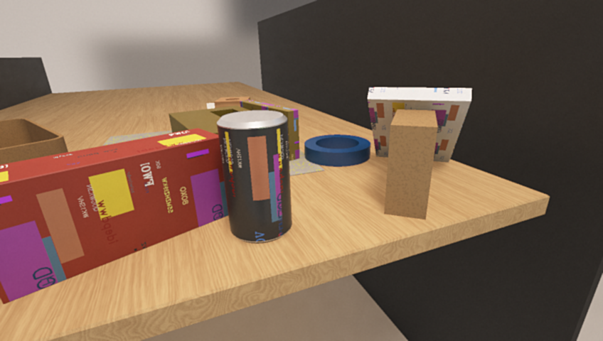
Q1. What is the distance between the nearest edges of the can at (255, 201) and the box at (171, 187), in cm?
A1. 1.7

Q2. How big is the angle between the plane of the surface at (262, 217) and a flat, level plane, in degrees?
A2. 90

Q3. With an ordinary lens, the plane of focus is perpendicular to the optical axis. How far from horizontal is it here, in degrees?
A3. 69

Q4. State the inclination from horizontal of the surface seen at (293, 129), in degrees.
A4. 90

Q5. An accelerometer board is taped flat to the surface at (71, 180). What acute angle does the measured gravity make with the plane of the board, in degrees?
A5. 0

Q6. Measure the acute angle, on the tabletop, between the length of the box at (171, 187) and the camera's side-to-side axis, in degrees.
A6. 42

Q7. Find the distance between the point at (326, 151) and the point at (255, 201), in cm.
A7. 23.6

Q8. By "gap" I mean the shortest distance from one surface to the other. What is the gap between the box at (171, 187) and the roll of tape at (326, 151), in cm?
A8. 18.7

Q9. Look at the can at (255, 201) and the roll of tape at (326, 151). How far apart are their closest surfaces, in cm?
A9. 16.9

